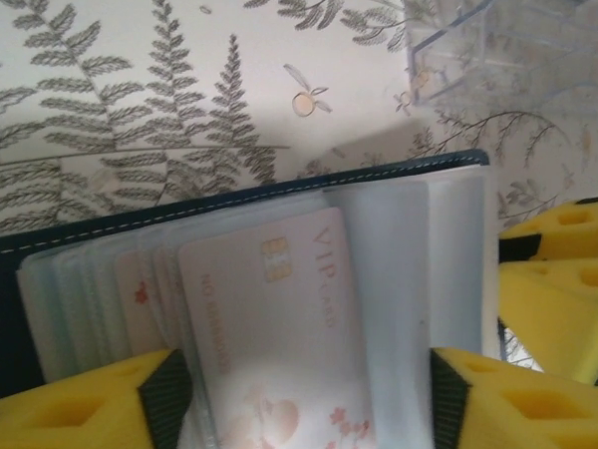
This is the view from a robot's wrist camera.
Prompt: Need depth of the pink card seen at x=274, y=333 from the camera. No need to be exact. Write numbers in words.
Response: ten centimetres

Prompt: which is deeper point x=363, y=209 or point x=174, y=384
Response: point x=363, y=209

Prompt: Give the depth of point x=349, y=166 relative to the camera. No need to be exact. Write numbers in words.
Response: fourteen centimetres

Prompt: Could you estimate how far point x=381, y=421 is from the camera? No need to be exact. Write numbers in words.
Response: thirteen centimetres

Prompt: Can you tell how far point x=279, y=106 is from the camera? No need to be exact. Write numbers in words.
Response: thirteen centimetres

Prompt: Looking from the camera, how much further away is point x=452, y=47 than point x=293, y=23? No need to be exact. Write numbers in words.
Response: five centimetres

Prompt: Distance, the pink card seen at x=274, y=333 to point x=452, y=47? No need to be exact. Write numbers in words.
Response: fifteen centimetres

